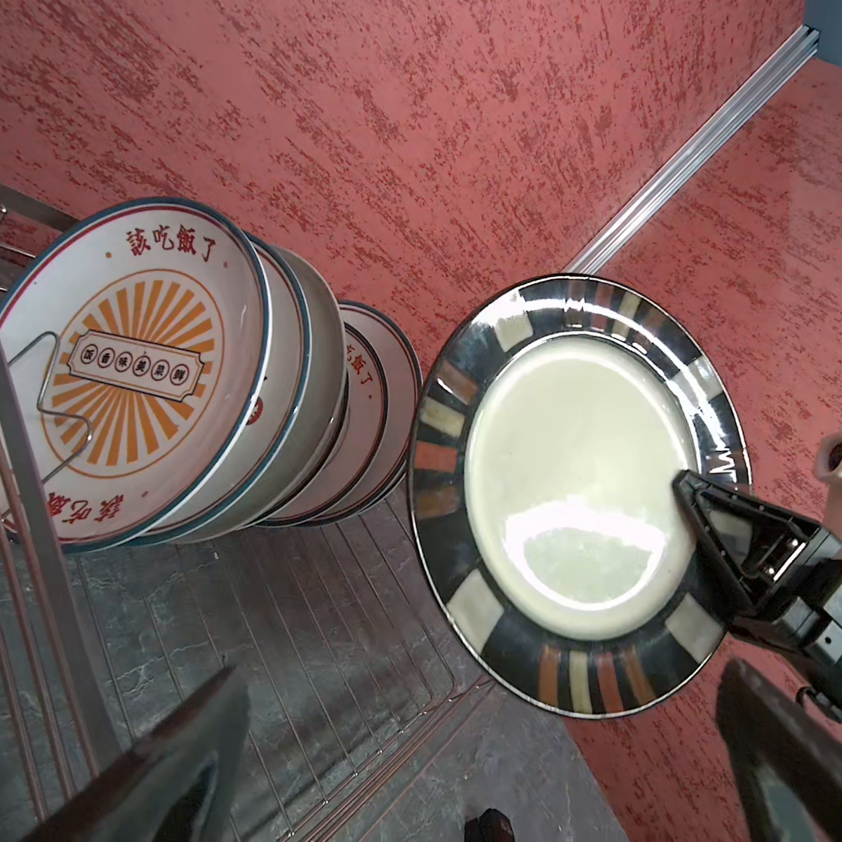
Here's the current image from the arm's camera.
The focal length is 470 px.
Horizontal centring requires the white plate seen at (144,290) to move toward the right.
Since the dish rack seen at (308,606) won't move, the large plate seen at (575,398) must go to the left in the image to meet it.
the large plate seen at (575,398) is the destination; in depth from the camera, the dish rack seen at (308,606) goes closer
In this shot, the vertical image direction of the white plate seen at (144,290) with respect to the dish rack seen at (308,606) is up.
